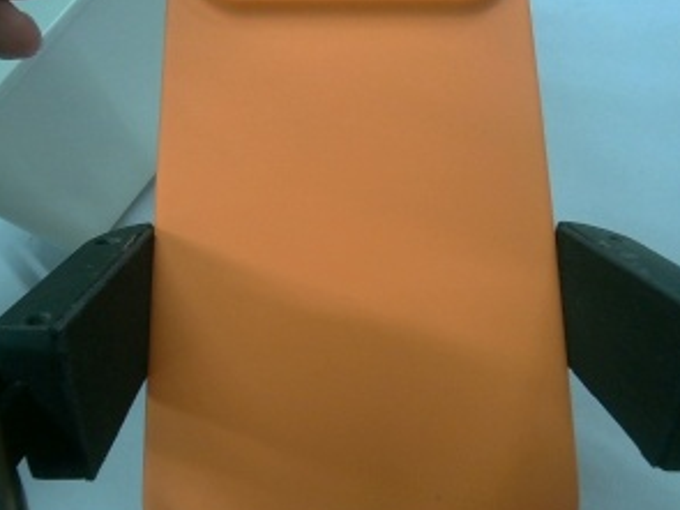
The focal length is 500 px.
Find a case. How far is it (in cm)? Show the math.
Position in the image: (349, 218)
Opposite edges: (155, 263), (554, 263)
Size in the image = 554 - 155 = 399 px
True size ≈ 7.1 cm
Distance from the camera = focal length × true size / size in the image = 500 × 7.1 / 399 = 8.9 cm
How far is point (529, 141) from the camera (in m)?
0.09
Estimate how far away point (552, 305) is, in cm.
8.8
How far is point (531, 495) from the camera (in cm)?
8.3
